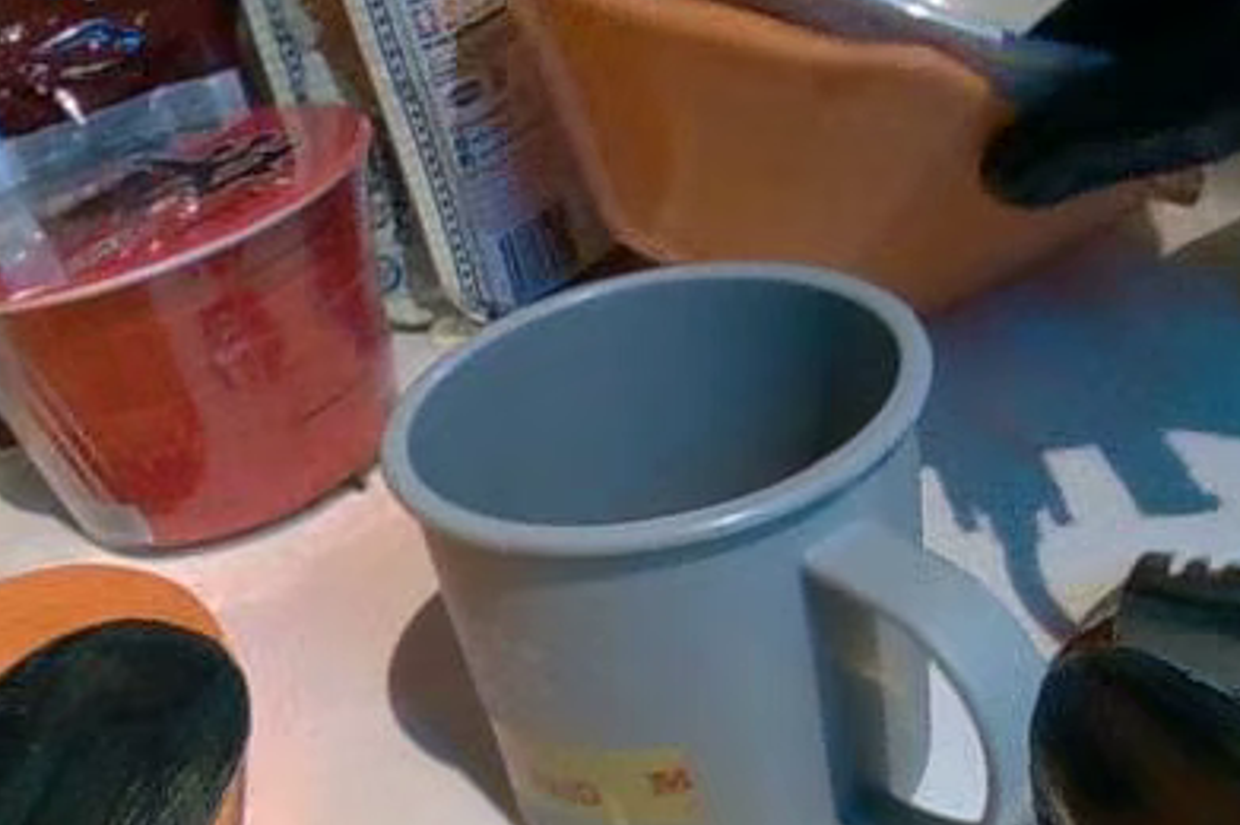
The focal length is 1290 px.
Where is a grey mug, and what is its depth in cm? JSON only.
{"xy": [756, 585], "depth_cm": 17.1}
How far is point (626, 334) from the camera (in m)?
0.228
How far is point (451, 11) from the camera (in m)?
0.354
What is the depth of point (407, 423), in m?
0.203
